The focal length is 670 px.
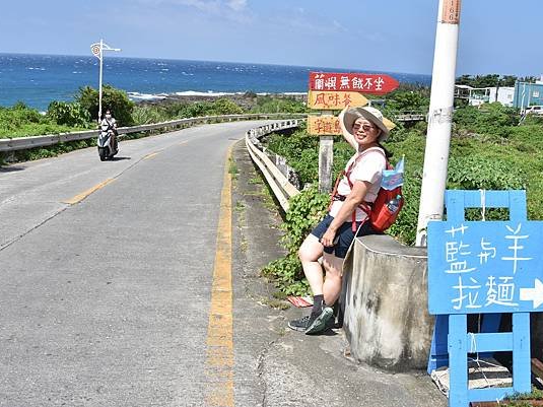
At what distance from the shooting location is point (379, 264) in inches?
174

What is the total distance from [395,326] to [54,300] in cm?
291

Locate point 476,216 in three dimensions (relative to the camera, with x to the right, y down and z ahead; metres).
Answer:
(2.97, 0.19, 9.79)

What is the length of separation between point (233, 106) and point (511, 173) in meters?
48.3

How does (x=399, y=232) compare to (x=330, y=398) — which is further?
(x=399, y=232)

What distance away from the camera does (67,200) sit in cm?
1093

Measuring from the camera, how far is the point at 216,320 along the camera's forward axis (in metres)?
5.38

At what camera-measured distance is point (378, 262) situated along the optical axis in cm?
443

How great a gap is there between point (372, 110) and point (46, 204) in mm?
7021

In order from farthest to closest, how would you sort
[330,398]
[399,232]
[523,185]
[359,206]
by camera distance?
[523,185] > [399,232] > [359,206] > [330,398]

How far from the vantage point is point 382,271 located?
442cm

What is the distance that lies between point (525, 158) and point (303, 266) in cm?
3007

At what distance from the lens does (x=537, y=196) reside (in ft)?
50.5

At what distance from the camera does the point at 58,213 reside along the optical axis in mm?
9712

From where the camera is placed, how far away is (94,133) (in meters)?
24.9

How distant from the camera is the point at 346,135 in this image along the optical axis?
17.7 feet

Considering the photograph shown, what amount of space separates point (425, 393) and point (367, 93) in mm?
3997

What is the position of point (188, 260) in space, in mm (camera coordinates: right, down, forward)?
(-907, 619, 7339)

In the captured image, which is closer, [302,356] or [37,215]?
[302,356]

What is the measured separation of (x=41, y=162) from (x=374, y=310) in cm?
1503

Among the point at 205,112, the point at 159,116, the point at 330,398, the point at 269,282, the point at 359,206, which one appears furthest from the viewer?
the point at 205,112

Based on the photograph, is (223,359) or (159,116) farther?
(159,116)

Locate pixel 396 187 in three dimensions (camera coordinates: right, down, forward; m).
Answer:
(0.91, -0.12, 4.92)
